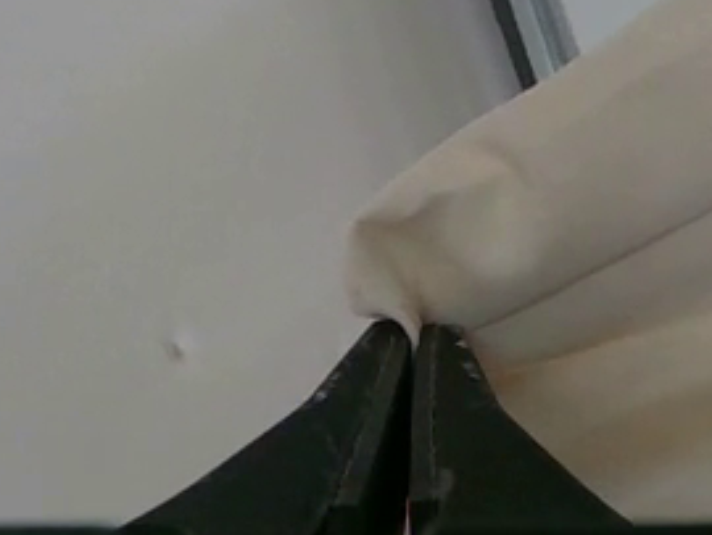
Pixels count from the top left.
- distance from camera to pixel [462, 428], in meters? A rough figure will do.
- Approximately 0.10 meters.
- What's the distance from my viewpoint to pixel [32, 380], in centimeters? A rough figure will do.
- Approximately 26 centimeters.
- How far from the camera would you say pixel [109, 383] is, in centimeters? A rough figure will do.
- Approximately 28 centimeters.
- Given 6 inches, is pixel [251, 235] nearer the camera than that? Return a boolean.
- False
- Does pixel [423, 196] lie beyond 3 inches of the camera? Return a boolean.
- True
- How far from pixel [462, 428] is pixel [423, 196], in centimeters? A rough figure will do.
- Approximately 4 centimeters.
